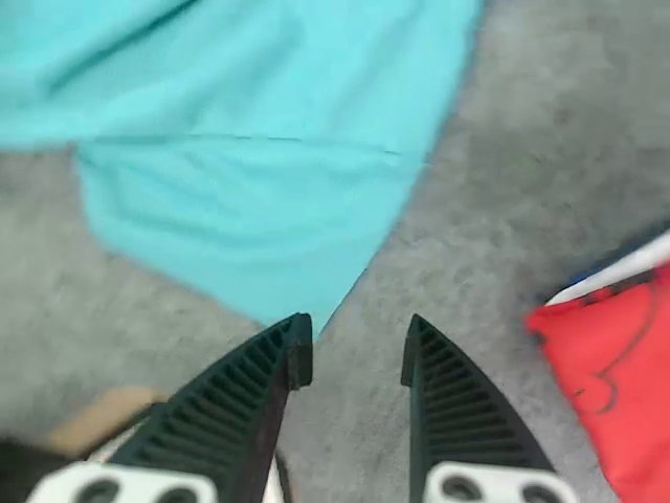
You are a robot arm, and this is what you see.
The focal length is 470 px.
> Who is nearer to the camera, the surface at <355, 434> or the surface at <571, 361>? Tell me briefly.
The surface at <571, 361> sits closer.
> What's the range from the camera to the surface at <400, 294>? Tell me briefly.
216 millimeters from the camera.
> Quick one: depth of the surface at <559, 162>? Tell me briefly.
Roughly 198 millimeters.
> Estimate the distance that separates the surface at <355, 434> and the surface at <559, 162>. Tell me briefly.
Around 160 millimeters, point to point.
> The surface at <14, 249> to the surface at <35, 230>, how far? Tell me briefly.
Around 14 millimeters, point to point.
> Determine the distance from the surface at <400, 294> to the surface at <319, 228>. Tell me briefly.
48 millimeters or so.
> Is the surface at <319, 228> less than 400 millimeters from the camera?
Yes.
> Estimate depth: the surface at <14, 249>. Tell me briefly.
I'd say 203 millimeters.
